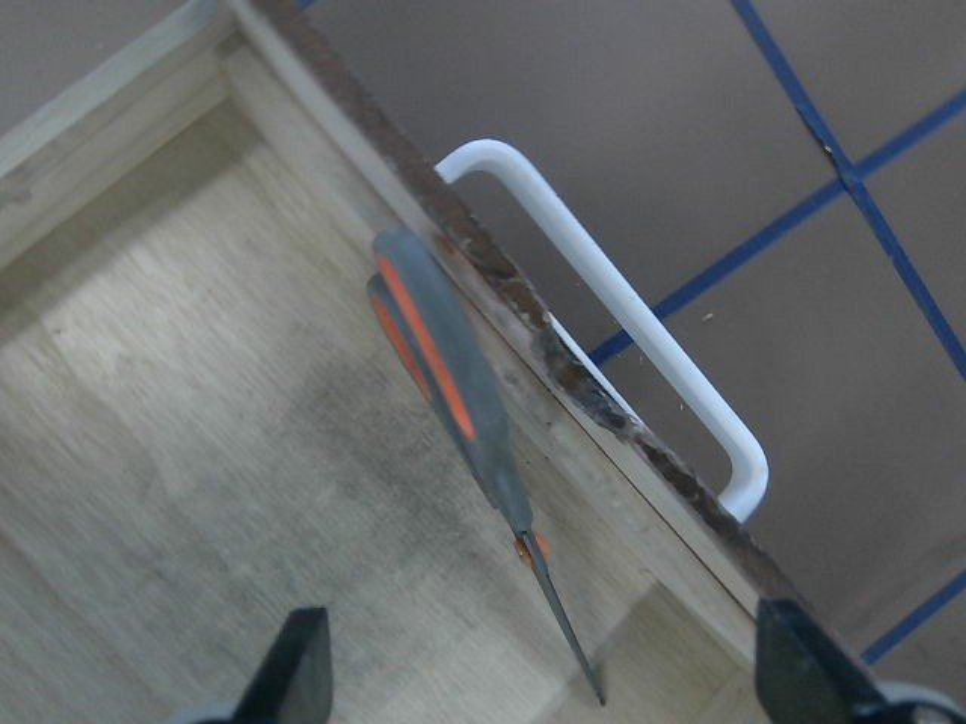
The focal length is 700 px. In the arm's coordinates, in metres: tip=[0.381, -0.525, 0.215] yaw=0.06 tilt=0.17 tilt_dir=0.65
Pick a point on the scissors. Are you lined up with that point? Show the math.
Scissors: pixel (417, 309)
Spot straight below the gripper: (480, 515)
Error right in the picture ~ -0.025 m
Error up in the picture ~ 0.074 m
Picture right, in the arm's axes = (cos(yaw), sin(yaw)) = (cos(0.06), sin(0.06)) = (0.998, 0.060)
Picture up, in the arm's axes = (-sin(yaw), cos(yaw)) = (-0.060, 0.998)
Move = error right * picture right + error up * picture up = -0.025 * (0.998, 0.060) + 0.074 * (-0.060, 0.998) = (-0.029, 0.072) m
New position = tip + move = (0.381, -0.525) + (-0.029, 0.072) = (0.352, -0.453) m
Distance to move = sqrt((-0.029)**2 + 0.072**2) = 0.078 m
Lined up (within 0.02 m)? 0.078 >= 0.02, so no
